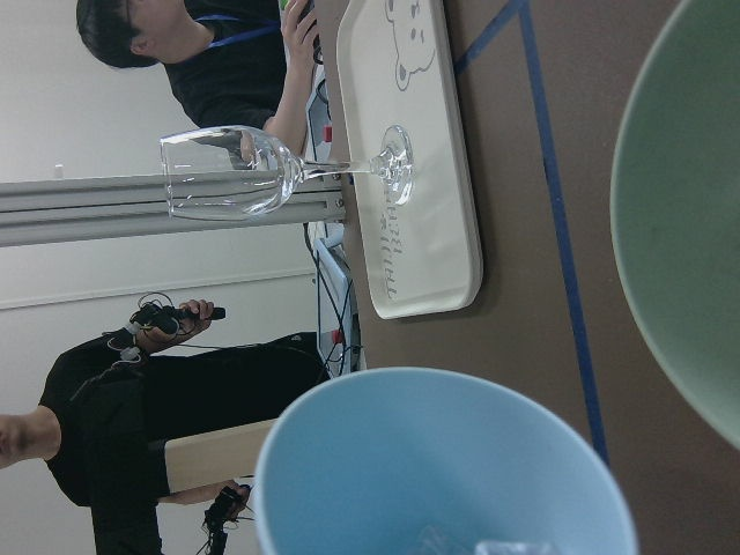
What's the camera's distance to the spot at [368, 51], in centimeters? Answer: About 51.8 cm.
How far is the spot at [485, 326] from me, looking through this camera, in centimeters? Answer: About 37.0 cm.
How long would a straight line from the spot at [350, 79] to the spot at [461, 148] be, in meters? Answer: About 0.259 m.
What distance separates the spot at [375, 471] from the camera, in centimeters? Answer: About 19.2 cm.
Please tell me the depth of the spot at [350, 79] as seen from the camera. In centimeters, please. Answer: About 56.9 cm.
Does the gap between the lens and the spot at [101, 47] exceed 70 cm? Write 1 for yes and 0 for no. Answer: 1
